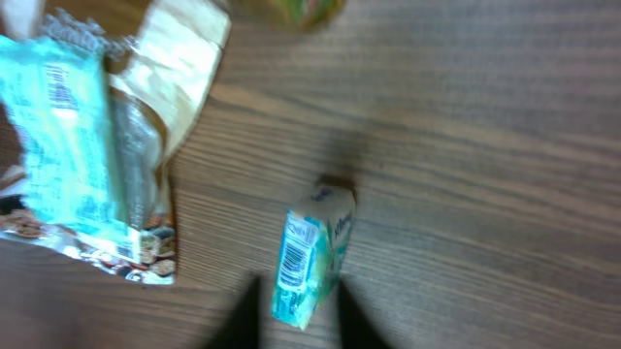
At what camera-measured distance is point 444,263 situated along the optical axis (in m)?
0.199

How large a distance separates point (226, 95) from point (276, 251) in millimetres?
116

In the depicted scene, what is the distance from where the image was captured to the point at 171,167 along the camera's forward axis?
0.236 m

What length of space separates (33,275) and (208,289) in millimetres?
218

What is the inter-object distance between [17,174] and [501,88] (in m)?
0.384

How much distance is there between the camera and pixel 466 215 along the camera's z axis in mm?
186

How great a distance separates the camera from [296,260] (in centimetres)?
16.4

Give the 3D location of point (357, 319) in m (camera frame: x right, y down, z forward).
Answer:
(0.011, 0.031, 0.066)

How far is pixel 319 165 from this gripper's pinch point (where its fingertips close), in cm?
11.5

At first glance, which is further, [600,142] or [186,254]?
[186,254]

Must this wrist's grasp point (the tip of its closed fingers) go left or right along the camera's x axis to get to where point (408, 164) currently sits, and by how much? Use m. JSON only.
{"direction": "right", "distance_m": 0.060}

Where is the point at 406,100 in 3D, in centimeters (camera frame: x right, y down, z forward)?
(5.5, -4.1, 17.7)

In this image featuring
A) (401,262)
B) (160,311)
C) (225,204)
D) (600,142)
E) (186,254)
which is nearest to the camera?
(600,142)

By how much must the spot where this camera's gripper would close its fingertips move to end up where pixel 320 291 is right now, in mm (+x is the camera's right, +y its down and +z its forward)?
(7, 32, 81)

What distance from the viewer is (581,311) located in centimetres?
18.4

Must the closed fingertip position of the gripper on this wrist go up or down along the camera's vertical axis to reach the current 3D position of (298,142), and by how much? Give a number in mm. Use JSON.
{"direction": "up", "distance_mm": 54}

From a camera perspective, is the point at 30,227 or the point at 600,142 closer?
the point at 600,142

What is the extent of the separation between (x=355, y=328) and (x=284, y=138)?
15.2 cm

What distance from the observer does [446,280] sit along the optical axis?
7.95 inches

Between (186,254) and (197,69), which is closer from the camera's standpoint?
(197,69)

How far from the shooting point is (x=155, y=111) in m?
0.194

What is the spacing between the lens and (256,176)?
0.218 metres

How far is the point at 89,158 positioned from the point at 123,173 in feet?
0.067

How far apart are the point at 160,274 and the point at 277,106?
170 mm

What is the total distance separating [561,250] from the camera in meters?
0.177

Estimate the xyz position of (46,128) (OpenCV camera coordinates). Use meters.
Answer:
(-0.158, -0.027, 0.189)

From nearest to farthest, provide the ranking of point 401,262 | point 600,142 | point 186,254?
1. point 600,142
2. point 401,262
3. point 186,254
